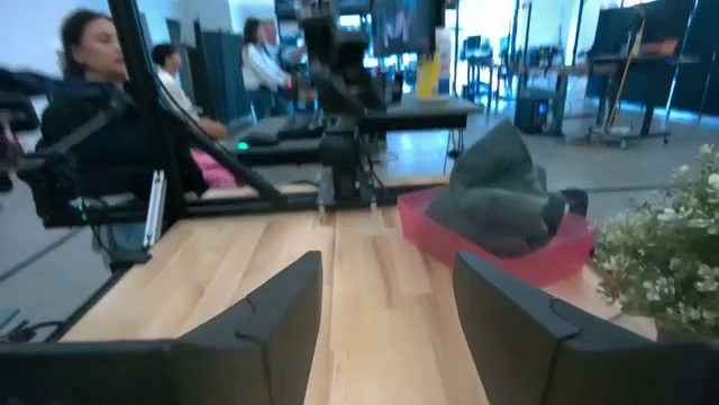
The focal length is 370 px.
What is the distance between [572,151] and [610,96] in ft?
2.901

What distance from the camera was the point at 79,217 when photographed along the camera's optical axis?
78.1cm

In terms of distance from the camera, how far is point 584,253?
49.6 centimetres

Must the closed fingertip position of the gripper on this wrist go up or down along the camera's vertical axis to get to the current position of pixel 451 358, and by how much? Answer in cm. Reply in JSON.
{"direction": "down", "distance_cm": 14.2}

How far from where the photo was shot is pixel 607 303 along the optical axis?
0.443 metres

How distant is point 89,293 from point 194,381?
0.641m

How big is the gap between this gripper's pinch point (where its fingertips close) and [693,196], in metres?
0.285

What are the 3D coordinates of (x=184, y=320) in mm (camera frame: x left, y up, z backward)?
(220, -147, -461)

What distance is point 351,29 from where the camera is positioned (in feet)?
1.787

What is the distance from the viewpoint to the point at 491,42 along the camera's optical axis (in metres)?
4.565

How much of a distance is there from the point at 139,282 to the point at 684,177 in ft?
2.207

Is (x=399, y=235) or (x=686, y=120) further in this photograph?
(x=686, y=120)

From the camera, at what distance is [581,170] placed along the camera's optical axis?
3300mm

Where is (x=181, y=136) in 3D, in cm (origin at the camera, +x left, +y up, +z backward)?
(36.2, 13.9, -74.5)

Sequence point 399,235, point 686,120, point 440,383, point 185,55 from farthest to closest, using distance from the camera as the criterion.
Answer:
1. point 686,120
2. point 185,55
3. point 399,235
4. point 440,383

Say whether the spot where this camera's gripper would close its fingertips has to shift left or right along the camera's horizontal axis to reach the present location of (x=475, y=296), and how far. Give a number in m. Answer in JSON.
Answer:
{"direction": "right", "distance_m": 0.018}

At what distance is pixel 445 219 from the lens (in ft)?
1.759

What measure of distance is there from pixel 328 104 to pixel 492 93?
4.729 metres

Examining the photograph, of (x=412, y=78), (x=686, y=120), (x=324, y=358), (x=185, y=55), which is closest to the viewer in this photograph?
(x=324, y=358)

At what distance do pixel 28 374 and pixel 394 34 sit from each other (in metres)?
1.297

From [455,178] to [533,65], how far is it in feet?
15.661

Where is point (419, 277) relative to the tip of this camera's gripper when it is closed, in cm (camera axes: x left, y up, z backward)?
(-7.8, -8.5, -41.2)

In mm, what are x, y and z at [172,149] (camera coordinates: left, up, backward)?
(367, 110, -719)

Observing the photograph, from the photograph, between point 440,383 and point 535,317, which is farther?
point 440,383

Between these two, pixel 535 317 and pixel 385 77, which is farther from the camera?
pixel 385 77

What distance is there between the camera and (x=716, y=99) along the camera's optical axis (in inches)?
150.74

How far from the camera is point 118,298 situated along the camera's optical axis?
1.680 ft
